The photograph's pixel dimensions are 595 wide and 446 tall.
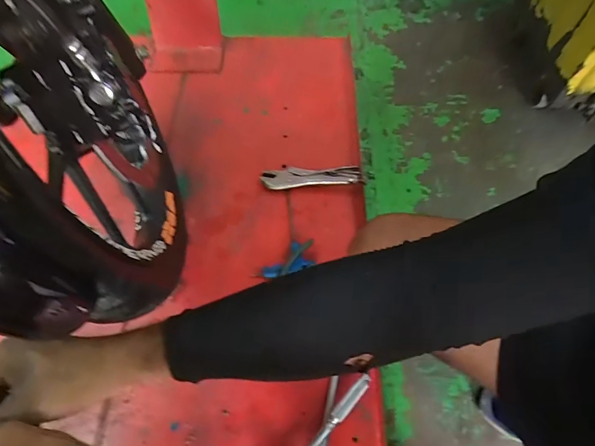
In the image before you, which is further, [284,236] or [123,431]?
[284,236]

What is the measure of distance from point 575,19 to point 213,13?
2.550ft

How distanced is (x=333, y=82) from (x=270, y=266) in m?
0.45

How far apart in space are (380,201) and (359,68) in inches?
16.71

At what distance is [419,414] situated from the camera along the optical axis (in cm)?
65.0

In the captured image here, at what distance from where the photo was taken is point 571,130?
920 millimetres

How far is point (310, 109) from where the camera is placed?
808mm

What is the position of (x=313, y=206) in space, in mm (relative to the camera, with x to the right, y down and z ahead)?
(27, -28, 666)

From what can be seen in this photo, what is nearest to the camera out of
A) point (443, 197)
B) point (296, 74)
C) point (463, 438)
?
point (463, 438)

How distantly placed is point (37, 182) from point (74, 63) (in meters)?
0.09

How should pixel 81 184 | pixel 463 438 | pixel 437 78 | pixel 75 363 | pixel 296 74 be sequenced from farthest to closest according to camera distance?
1. pixel 437 78
2. pixel 296 74
3. pixel 463 438
4. pixel 81 184
5. pixel 75 363

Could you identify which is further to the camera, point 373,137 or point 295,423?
point 373,137

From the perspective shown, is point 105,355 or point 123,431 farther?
point 123,431

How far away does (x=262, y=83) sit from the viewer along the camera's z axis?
765 mm

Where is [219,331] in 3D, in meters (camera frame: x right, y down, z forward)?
(-0.066, 0.092, 0.327)

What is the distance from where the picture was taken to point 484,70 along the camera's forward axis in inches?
39.30

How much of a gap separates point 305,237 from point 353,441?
30.5 cm

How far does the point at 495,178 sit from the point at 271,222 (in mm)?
549

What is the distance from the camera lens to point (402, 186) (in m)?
0.86

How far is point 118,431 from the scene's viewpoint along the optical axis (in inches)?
19.76

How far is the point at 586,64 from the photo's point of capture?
30.30 inches

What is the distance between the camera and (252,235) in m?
0.64

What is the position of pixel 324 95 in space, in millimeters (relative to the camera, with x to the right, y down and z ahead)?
(57, -268, 815)
